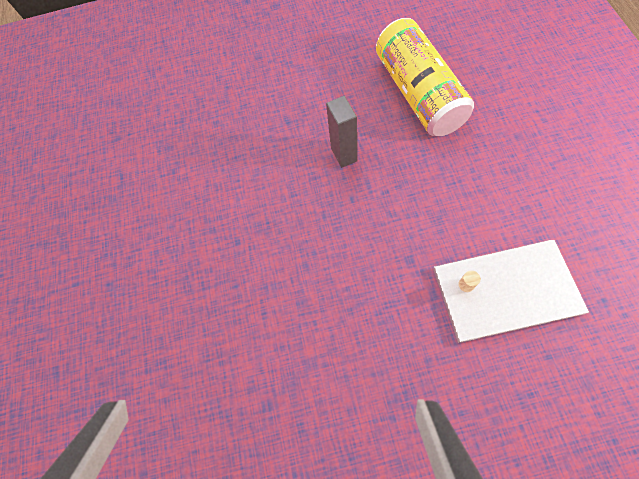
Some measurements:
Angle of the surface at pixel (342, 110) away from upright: 90°
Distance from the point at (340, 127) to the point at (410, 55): 13 centimetres
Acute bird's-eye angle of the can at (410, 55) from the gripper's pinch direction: 68°
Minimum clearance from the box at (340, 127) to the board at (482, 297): 14 centimetres
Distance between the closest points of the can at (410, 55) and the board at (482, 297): 14 centimetres
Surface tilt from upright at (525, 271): 90°
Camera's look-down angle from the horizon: 67°
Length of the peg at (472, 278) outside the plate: 2 centimetres
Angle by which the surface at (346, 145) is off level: 90°
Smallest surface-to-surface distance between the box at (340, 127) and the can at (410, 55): 8 centimetres
